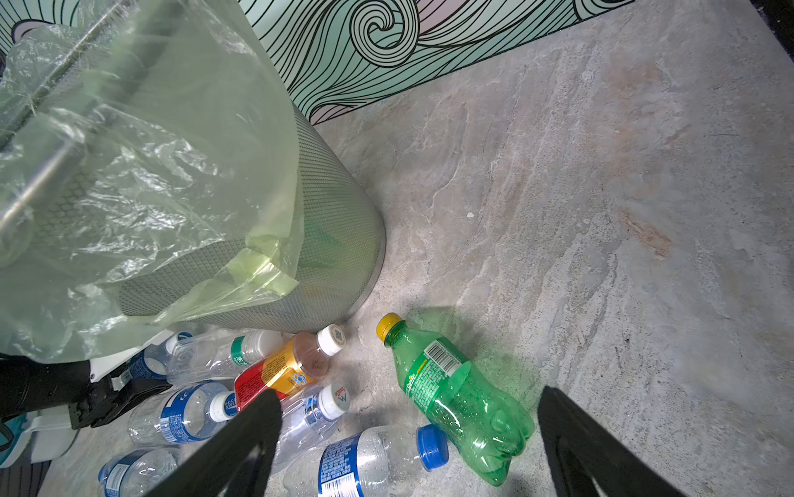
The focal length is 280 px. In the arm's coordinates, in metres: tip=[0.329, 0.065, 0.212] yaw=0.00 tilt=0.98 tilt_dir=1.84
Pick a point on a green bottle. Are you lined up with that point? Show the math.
Green bottle: pixel (459, 400)
Where the gripper would land, going straight down: (479, 401)
Error right in the image ≈ -0.016 m
Error up in the image ≈ 0.000 m
Image right, in the arm's axes = (cos(yaw), sin(yaw)) = (cos(0.00), sin(0.00)) = (1.000, 0.000)
Image up, in the arm's axes = (-sin(yaw), cos(yaw)) = (0.000, 1.000)
Move = error right * image right + error up * image up = -0.016 * (1.000, 0.000) + 0.000 * (0.000, 1.000) = (-0.016, 0.000) m
New position = tip + move = (0.329, 0.065) + (-0.016, 0.000) = (0.313, 0.065) m
Length of the move = sqrt((-0.016)^2 + 0.000^2) = 0.016 m
Lined up (within 0.02 m)? 0.016 < 0.02, so yes
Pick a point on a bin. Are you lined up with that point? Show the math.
Bin: pixel (335, 224)
Where the gripper would land, going straight down: (479, 401)
Error right in the image ≈ -0.116 m
Error up in the image ≈ 0.147 m
Image right, in the arm's axes = (cos(yaw), sin(yaw)) = (cos(0.00), sin(0.00)) = (1.000, 0.000)
Image up, in the arm's axes = (-sin(yaw), cos(yaw)) = (0.000, 1.000)
Move = error right * image right + error up * image up = -0.116 * (1.000, 0.000) + 0.147 * (0.000, 1.000) = (-0.116, 0.147) m
New position = tip + move = (0.329, 0.065) + (-0.116, 0.147) = (0.213, 0.212) m
Length of the move = sqrt((-0.116)^2 + 0.147^2) = 0.187 m
Lined up (within 0.02 m)? 0.187 >= 0.02, so no
